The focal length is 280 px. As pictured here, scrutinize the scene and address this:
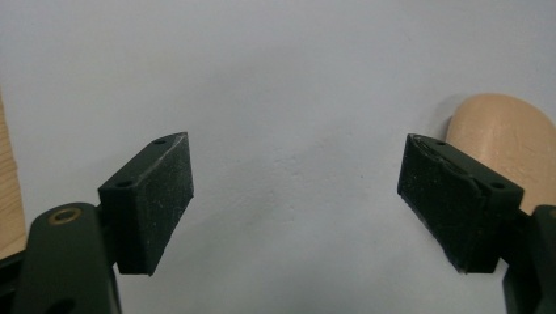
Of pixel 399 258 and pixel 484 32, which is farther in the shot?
pixel 484 32

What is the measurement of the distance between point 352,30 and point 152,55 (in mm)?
133

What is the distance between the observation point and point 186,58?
0.576 ft

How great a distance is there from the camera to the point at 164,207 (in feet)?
0.276

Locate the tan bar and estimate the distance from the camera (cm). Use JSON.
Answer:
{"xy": [504, 140], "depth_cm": 14.0}

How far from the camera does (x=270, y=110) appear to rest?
0.166 metres

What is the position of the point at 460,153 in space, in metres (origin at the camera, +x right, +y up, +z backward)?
(0.057, 0.001, -0.087)

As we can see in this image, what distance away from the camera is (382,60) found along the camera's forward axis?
0.189m

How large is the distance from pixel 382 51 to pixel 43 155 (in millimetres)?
208

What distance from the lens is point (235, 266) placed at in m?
0.131

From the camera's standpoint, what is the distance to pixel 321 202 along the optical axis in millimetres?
147

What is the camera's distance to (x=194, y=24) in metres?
0.187

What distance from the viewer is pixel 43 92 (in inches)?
6.19

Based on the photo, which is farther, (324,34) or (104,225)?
(324,34)

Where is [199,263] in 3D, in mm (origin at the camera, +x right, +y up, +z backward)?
(-35, -49, -130)

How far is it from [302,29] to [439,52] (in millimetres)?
97

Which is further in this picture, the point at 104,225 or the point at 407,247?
the point at 407,247

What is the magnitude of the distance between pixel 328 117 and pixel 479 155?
7.8 cm
